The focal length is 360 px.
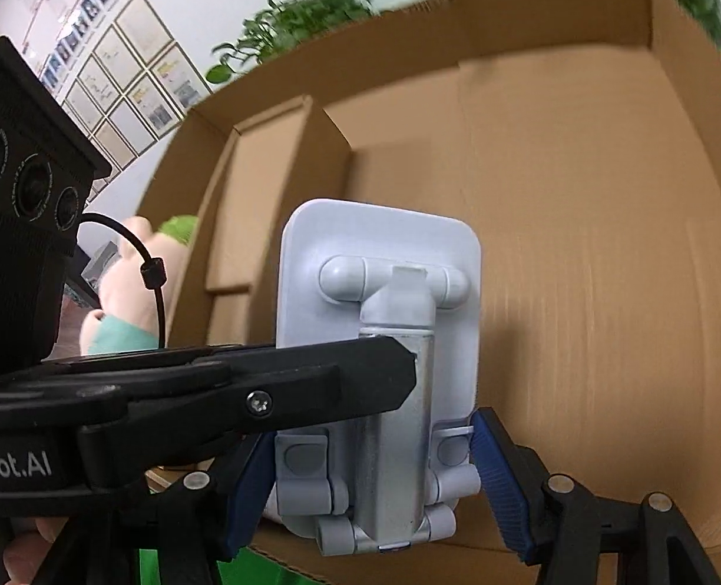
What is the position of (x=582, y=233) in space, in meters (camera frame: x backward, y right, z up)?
(-0.157, 0.112, 0.031)

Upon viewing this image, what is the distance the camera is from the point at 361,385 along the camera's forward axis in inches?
3.15

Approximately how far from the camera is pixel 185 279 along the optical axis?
0.208m

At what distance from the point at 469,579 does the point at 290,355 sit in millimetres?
107

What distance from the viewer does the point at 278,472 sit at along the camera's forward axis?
0.096 metres

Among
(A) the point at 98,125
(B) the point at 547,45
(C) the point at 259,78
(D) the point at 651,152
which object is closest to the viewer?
(D) the point at 651,152

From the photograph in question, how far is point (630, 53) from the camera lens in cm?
16.7

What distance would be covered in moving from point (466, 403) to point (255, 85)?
1.126ft

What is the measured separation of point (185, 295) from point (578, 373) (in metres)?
0.219

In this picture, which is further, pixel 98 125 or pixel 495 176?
pixel 98 125

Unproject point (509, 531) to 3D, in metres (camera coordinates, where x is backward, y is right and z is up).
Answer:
(-0.071, 0.037, -0.060)

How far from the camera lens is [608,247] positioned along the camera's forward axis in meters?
0.148

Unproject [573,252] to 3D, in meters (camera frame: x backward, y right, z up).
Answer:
(-0.157, 0.105, 0.021)

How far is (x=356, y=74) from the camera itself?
28.4 centimetres

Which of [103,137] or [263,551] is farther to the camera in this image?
[103,137]

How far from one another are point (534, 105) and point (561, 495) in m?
0.228

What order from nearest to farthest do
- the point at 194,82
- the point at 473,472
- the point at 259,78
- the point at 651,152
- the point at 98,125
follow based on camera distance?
the point at 473,472
the point at 651,152
the point at 259,78
the point at 194,82
the point at 98,125

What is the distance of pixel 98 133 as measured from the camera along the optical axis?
1.483m

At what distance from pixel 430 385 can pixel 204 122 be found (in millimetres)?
375

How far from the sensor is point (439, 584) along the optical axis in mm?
96

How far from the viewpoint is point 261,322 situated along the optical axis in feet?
0.592

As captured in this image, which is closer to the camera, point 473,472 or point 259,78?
point 473,472

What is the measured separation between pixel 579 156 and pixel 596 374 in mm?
123
